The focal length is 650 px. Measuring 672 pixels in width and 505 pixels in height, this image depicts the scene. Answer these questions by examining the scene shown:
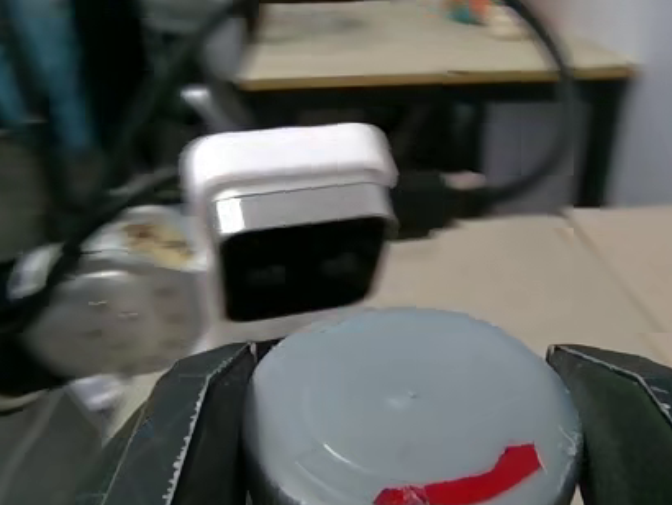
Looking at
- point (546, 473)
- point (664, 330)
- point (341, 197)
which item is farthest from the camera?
point (664, 330)

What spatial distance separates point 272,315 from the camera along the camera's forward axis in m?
0.168

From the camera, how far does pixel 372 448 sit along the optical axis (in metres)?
0.081

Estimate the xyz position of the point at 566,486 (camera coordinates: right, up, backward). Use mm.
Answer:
(28, -29, -76)

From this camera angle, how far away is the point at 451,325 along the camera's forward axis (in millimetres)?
104

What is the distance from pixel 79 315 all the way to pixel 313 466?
20.9 centimetres

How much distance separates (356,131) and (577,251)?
0.493 meters

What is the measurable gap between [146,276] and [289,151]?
0.118 metres

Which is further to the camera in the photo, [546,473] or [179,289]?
[179,289]

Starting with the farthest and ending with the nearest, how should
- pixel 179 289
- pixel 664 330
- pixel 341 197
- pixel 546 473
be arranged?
pixel 664 330 → pixel 179 289 → pixel 341 197 → pixel 546 473

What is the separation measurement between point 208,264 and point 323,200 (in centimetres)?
3.2

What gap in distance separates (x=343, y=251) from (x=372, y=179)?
1.9 cm

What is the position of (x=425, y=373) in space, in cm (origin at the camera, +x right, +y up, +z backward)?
(1.3, -1.8, -9.3)

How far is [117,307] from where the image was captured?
0.258 m

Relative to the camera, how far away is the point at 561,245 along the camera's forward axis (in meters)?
0.608

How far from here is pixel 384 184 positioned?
154 millimetres

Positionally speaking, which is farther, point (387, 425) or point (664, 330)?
point (664, 330)

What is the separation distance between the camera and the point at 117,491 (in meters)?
0.062

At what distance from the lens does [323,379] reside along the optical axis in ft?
0.299

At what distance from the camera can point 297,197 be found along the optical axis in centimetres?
14.9

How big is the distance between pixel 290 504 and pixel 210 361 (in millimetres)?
22

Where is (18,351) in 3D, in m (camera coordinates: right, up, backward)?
(-0.136, -0.043, -0.274)
